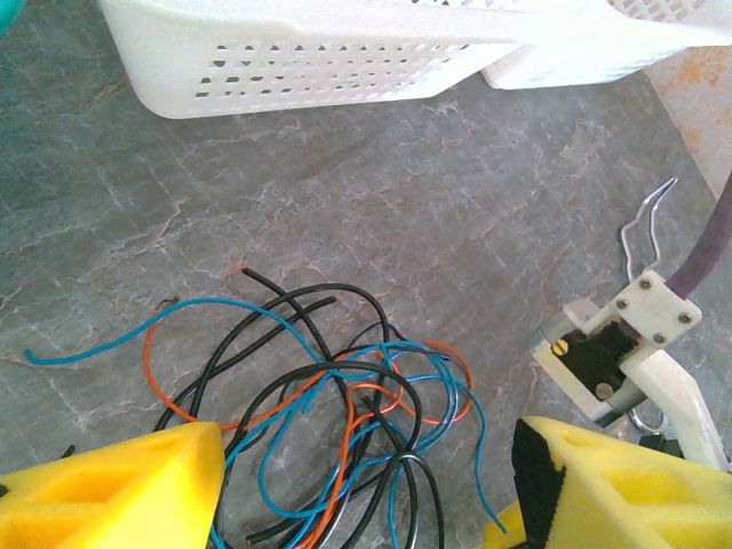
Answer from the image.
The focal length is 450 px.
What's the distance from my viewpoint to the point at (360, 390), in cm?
22.2 cm from the camera.
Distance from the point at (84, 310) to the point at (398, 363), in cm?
They're about 14.7 cm apart.
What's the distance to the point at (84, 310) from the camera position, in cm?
It's roughly 17.8 cm from the lens.
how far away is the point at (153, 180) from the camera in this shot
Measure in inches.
I'd estimate 8.2 in.
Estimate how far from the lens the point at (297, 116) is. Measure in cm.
Maybe 26.2 cm.
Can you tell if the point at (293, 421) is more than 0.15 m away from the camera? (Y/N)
Y
